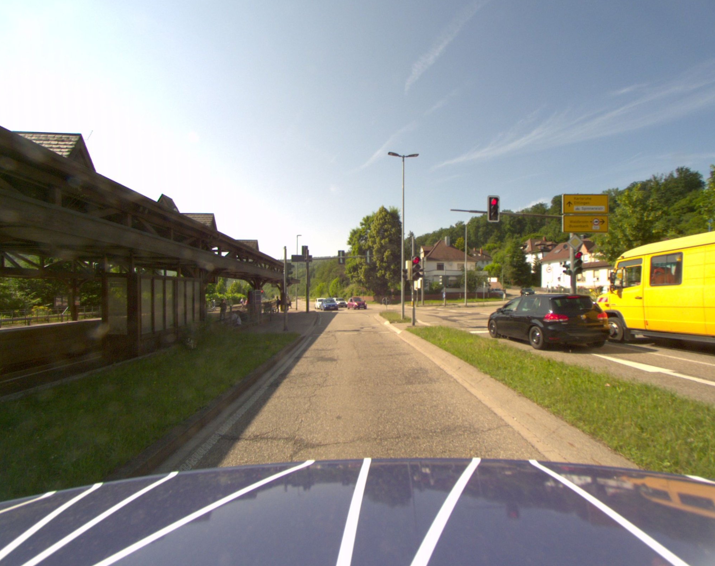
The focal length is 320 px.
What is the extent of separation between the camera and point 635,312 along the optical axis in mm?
8224

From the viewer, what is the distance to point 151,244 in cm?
835

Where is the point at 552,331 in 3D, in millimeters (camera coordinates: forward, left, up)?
(7599, -4737, -1177)

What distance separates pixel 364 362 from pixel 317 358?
4.93 ft

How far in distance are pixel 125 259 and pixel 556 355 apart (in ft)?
38.9

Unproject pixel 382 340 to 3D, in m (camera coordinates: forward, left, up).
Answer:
(12.20, -0.98, -2.19)

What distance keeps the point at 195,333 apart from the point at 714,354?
1407 cm

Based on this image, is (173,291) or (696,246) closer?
(696,246)

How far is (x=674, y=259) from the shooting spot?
7319 mm

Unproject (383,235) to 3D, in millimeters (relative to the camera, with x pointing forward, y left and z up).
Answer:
(56946, -4759, 8268)

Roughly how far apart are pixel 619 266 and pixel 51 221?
42.2ft

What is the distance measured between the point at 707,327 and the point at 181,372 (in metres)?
11.1

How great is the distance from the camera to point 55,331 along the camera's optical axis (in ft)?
65.0

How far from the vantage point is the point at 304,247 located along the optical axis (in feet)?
104

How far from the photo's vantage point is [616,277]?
8.95m

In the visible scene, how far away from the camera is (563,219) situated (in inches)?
630

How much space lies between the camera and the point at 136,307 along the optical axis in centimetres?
850

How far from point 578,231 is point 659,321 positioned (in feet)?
31.8

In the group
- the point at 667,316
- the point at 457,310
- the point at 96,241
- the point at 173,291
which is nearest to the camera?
the point at 96,241

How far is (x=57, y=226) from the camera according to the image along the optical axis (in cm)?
572

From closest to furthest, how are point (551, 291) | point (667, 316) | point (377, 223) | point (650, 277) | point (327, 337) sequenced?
point (667, 316)
point (650, 277)
point (327, 337)
point (377, 223)
point (551, 291)

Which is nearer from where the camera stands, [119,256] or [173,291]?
[119,256]

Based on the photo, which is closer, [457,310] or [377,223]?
[457,310]
